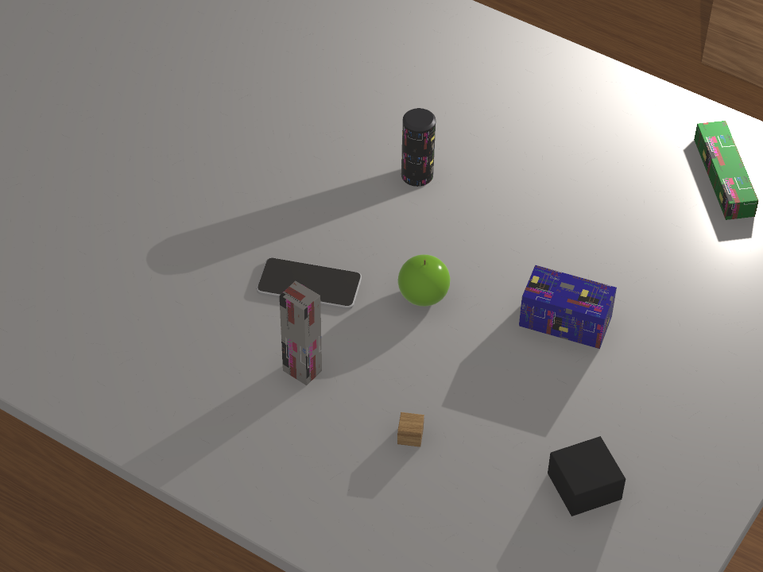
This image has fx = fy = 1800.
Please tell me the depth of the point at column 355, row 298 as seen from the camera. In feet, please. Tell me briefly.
Maybe 9.2 feet.

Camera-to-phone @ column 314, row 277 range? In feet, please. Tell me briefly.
Close to 9.2 feet.

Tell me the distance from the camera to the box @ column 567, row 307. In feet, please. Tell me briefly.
Looks like 8.9 feet.

